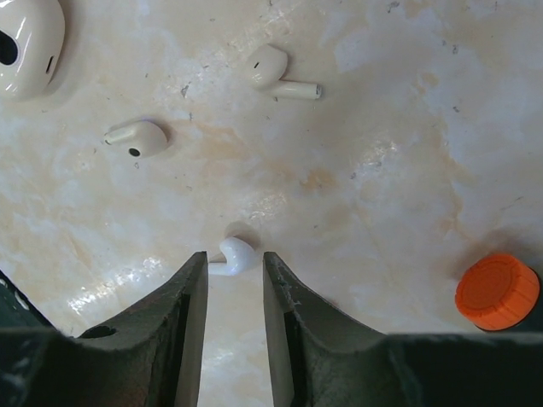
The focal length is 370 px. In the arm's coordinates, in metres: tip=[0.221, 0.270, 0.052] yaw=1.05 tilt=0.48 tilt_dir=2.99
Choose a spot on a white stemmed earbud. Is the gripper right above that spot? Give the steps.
White stemmed earbud: at (238, 252)
Spot straight below the gripper: (251, 217)
Error right in the picture ≈ -0.005 m
Error up in the picture ≈ -0.016 m
Picture right, in the arm's axes = (cos(yaw), sin(yaw)) = (cos(1.05), sin(1.05)) = (0.498, 0.867)
Picture up, in the arm's axes = (-sin(yaw), cos(yaw)) = (-0.867, 0.498)
Move = error right · picture right + error up · picture up = -0.005 · (0.498, 0.867) + (-0.016) · (-0.867, 0.498) = (0.011, -0.012) m
Target = tip + move = (0.221, 0.270) + (0.011, -0.012) = (0.232, 0.258) m
Length of the move = √(0.011² + (-0.012)²) = 0.016 m
Lined up (within 0.02 m)? 0.016 < 0.02, so yes
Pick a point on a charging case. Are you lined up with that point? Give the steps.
Charging case: at (2, 33)
Spot straight below the gripper: (251, 217)
Error right in the picture ≈ -0.097 m
Error up in the picture ≈ 0.083 m
Picture right, in the arm's axes = (cos(yaw), sin(yaw)) = (cos(1.05), sin(1.05)) = (0.498, 0.867)
Picture up, in the arm's axes = (-sin(yaw), cos(yaw)) = (-0.867, 0.498)
Move = error right · picture right + error up · picture up = -0.097 · (0.498, 0.867) + 0.083 · (-0.867, 0.498) = (-0.120, -0.043) m
Target = tip + move = (0.221, 0.270) + (-0.120, -0.043) = (0.101, 0.227) m
Length of the move = √((-0.120)² + (-0.043)²) = 0.127 m
Lined up (within 0.02 m)? 0.127 ≥ 0.02, so no
